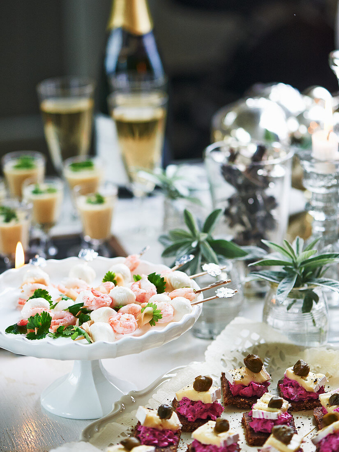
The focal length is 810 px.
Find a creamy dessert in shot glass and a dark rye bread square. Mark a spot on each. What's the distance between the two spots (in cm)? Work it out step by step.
Creamy dessert in shot glass: at (96, 211), depth ≈ 105.3 cm
Dark rye bread square: at (257, 435), depth ≈ 69.6 cm
Offset across the image ≈ 26.3 cm
Depth offset = 105.3 − 69.6 = 35.7 cm
Total distance = √(offset across the image² + depth offset²) = √(26.3² + 35.7²) = 44.3 cm
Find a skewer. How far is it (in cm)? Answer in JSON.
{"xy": [218, 295], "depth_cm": 73.2}
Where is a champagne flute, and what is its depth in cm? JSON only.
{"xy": [139, 125], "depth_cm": 113.2}
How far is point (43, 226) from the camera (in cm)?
113.3
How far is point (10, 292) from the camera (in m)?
0.79
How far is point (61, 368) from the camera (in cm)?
83.7
